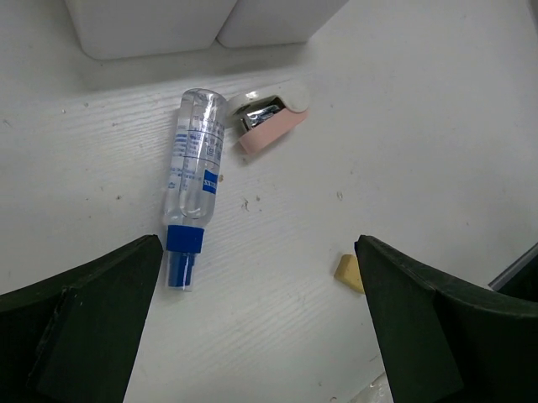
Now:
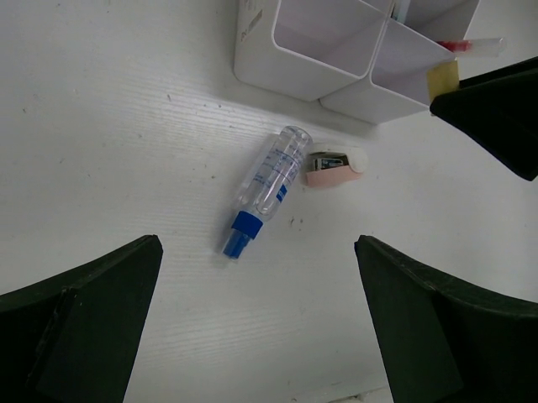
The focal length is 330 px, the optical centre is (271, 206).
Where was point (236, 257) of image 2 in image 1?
[186, 284]
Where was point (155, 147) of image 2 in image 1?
[19, 195]
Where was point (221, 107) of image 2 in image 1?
[89, 106]
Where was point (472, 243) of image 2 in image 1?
[470, 133]
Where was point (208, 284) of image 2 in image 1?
[172, 324]
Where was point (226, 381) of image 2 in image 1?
out of view
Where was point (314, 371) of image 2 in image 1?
[343, 355]
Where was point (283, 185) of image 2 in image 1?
[208, 172]
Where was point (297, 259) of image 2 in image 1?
[270, 244]
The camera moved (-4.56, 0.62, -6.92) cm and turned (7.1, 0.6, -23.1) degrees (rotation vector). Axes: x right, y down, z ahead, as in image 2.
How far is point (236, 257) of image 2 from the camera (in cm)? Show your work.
In image 1: (186, 284)
Lens distortion: small
Corrected for the turn = (186, 284) rotated by (-7.1, -0.6, 23.1) degrees = (147, 285)
Disparity in x = 147 − 236 = -89 px
Pixels from centre = 147 − 271 = -124 px
Depth = (focal length × move right − pixels from centre × move ahead) ÷ disparity = (330 × (-4.56) − (-124) × (-6.92)) ÷ (-89) = (-1504.8 − 858.08) ÷ (-89) = -2362.88 ÷ (-89) = 26.5 cm
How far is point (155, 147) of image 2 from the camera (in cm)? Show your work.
In image 1: (19, 195)
Lens distortion: small
Corrected for the turn = (19, 195) rotated by (-7.1, -0.6, 23.1) degrees = (34, 137)
Disparity in x = 34 − 155 = -121 px
Pixels from centre = 34 − 271 = -237 px
Depth = (focal length × move right − pixels from centre × move ahead) ÷ disparity = (330 × (-4.56) − (-237) × (-6.92)) ÷ (-121) = (-1504.8 − 1640.04) ÷ (-121) = -3144.84 ÷ (-121) = 26.0 cm
